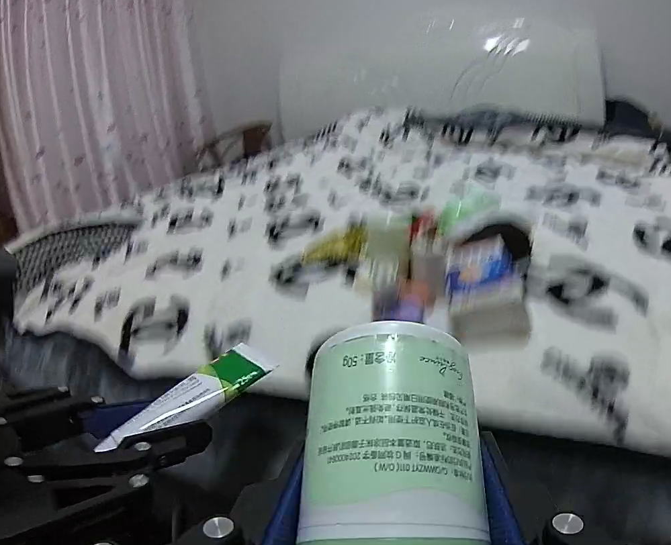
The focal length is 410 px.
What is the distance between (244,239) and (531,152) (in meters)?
0.664

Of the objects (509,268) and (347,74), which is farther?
(347,74)

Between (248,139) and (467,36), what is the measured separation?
59.19 inches

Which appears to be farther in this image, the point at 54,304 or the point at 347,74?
the point at 347,74

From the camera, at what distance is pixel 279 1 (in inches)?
84.65

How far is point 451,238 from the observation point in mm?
405

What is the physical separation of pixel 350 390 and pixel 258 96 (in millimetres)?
2713

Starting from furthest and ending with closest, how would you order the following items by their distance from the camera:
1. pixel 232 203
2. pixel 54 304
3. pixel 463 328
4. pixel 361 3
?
pixel 361 3, pixel 232 203, pixel 54 304, pixel 463 328

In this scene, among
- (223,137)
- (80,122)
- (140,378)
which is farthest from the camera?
(223,137)

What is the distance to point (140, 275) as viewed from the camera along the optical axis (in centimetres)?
56.9

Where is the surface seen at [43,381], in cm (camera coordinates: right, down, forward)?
(-36.1, 10.9, 39.7)

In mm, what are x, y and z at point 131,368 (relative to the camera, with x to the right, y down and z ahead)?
(-197, 82, 353)

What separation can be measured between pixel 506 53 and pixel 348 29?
88.4 cm

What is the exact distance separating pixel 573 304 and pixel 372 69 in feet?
7.096

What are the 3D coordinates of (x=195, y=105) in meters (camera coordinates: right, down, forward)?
(-0.946, -1.134, 2.495)

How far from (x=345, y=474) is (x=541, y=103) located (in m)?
2.181

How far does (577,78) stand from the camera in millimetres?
1661

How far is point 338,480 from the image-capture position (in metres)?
0.080

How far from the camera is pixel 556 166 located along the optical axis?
0.700 meters

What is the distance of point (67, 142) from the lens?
1609 millimetres

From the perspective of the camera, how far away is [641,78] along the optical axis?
1583mm

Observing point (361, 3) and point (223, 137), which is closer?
point (361, 3)

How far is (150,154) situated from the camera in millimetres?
2086
